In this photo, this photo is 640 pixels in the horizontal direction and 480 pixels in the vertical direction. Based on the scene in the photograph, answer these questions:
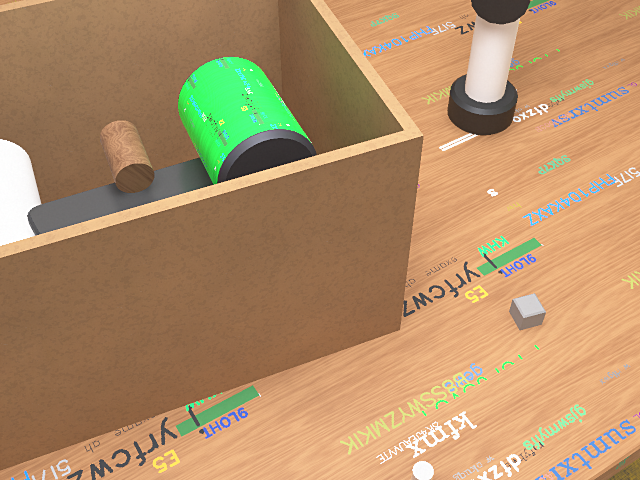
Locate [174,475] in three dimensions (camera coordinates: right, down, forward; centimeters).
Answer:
(-10.9, 17.6, 62.0)

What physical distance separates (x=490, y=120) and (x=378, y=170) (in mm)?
339

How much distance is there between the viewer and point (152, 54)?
28.12 inches

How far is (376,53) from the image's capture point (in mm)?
962

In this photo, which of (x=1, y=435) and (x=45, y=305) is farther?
(x=1, y=435)

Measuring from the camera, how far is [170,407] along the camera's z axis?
2.140 ft

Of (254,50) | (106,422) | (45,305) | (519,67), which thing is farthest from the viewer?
(519,67)

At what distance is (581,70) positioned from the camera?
0.941 meters

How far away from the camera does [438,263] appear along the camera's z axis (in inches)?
29.70

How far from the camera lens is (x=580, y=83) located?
0.925 m

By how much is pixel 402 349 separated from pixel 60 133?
0.355 metres

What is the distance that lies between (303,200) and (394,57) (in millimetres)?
467

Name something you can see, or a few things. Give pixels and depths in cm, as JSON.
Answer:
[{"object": "block", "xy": [527, 311], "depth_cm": 69.3}, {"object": "cylinder", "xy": [126, 156], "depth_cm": 59.2}]

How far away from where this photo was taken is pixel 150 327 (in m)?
0.571

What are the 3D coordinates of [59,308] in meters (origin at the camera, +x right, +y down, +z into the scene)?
(-0.164, 0.043, 0.522)

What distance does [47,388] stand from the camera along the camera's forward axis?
57.5 cm

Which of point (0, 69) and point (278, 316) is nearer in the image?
point (278, 316)

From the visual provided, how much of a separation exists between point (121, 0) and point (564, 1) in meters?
0.599
